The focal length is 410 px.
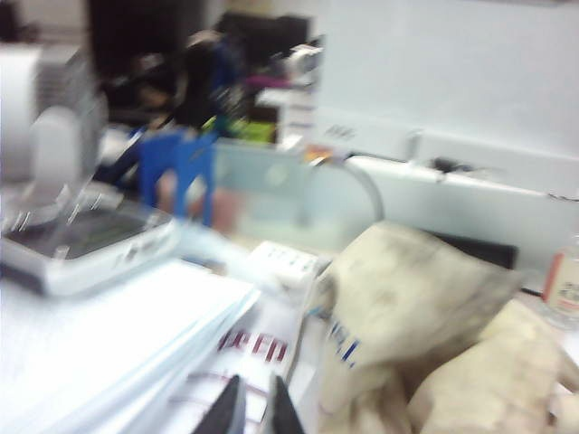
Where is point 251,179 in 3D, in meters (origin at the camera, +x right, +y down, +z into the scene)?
(-0.085, -0.071, 0.752)

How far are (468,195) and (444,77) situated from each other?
0.255m

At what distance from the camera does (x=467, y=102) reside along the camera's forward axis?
2.605ft

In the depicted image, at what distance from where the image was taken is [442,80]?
0.795 meters

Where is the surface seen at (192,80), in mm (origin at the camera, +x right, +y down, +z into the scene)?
(-241, -318, 948)

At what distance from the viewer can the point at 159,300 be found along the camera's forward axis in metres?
0.433

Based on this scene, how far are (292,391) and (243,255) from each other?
0.252 m

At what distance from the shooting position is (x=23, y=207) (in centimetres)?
51.2

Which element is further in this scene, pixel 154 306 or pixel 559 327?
pixel 559 327

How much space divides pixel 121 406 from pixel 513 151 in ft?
2.553

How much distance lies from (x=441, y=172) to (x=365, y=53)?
287 millimetres

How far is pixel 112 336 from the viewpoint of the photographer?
373 mm

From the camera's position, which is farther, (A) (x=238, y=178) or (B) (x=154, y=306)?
(A) (x=238, y=178)

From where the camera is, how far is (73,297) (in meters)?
0.421

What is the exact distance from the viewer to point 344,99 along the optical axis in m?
0.889

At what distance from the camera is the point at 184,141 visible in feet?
2.013

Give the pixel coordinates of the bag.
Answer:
(425, 335)

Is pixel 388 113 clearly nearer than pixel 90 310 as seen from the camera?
No
